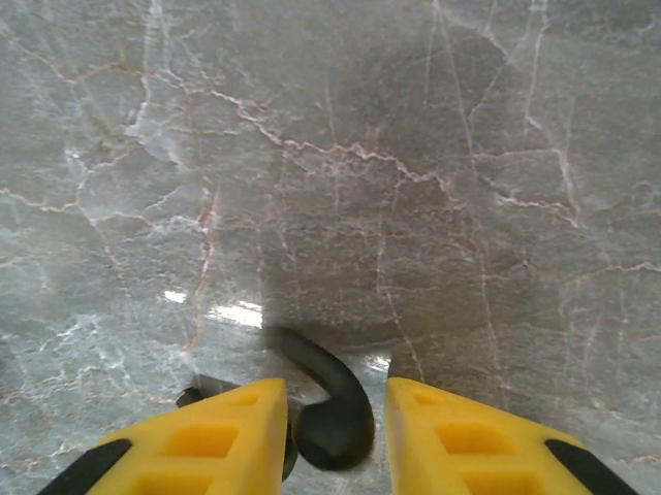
Please report the distance between the lens and the tiny black stemmed earbud near (333, 428). No need to be exact.
Around 9 centimeters.
camera to the grey marbled tabletop near (434, 186) distance pls
No need to be exact.
Around 8 centimeters.
Of the two, the surface at (359, 473) and the surface at (327, 24), which one is farther back?
The surface at (359, 473).
